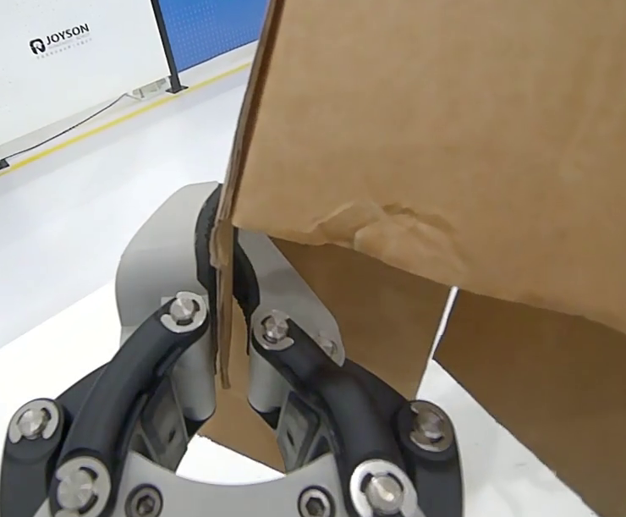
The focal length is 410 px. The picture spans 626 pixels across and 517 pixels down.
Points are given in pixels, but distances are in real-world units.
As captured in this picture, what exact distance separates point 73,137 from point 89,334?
2478mm

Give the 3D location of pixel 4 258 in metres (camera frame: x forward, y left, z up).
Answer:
(1.496, 1.296, -0.012)

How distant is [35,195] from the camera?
185.6 centimetres

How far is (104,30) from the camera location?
2.281 metres

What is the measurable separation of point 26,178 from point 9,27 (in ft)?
2.875

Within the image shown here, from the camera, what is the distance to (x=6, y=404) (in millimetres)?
370

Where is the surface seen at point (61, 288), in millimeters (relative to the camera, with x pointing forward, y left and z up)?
(1352, 915, -118)

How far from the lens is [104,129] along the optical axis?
2.394 metres

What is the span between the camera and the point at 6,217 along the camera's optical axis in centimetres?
172.4

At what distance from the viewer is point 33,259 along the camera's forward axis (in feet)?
4.865

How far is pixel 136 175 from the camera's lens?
193.4 cm

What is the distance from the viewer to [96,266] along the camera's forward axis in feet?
4.689

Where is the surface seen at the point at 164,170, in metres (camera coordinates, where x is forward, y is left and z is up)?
(1.939, 0.743, 0.443)

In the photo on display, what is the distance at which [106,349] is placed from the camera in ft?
1.387
